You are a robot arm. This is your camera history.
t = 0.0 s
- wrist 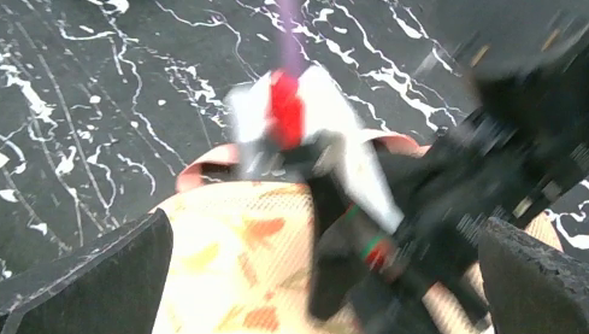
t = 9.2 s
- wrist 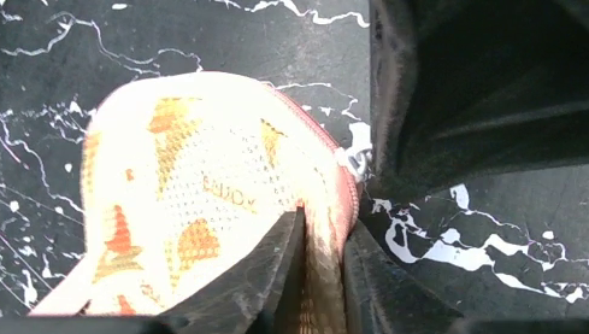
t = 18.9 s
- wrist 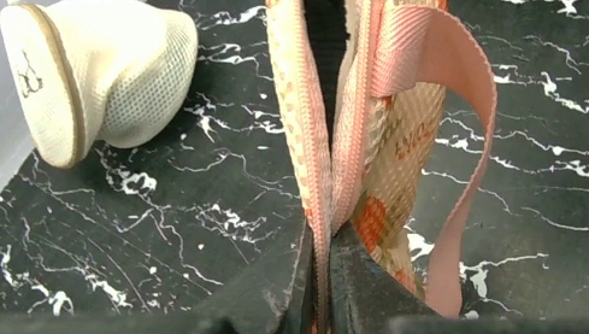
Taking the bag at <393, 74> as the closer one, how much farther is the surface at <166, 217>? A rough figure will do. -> 36 cm.
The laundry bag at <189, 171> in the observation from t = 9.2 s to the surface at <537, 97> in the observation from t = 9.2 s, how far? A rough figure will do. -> 12 cm.
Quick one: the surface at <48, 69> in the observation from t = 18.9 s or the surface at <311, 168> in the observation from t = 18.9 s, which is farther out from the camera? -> The surface at <48, 69> in the observation from t = 18.9 s.
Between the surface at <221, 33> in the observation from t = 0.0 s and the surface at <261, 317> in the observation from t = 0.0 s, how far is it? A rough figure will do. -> 24 cm.
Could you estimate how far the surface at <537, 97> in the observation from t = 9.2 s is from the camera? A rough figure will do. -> 9 cm.
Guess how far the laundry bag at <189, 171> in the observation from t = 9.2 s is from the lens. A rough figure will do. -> 18 cm.
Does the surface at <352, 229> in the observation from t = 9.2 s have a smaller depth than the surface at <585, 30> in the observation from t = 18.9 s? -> Yes.
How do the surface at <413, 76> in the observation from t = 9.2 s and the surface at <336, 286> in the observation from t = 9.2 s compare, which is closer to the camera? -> The surface at <413, 76> in the observation from t = 9.2 s.
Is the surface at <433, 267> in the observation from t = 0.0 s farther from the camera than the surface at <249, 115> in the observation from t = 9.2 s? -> Yes.
